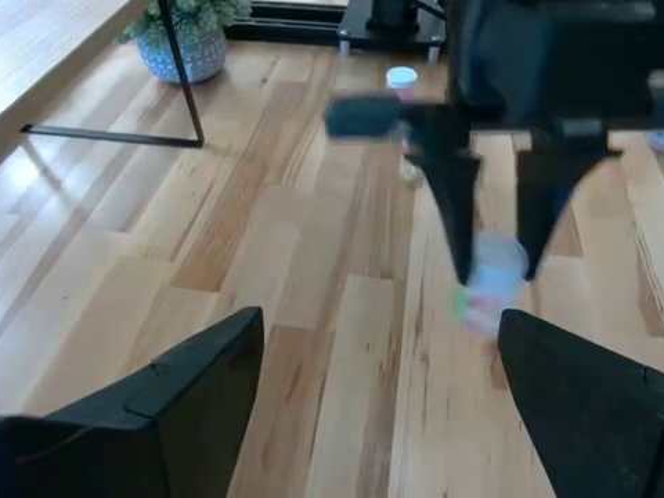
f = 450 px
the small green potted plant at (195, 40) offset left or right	Left by 16.9 centimeters.
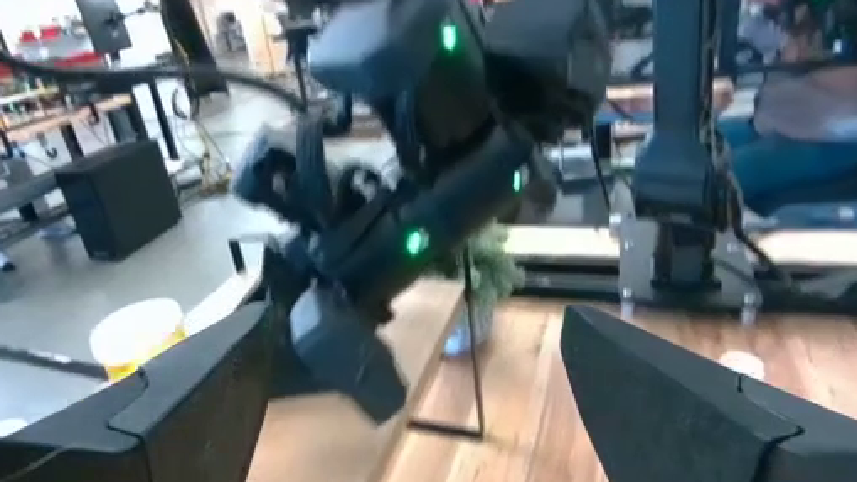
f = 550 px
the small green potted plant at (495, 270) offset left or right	Right by 9.6 centimeters.
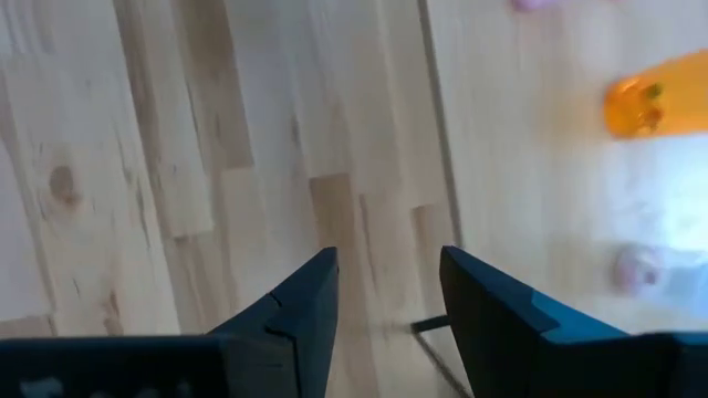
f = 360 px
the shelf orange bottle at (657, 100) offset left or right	Right by 15.6 centimeters.
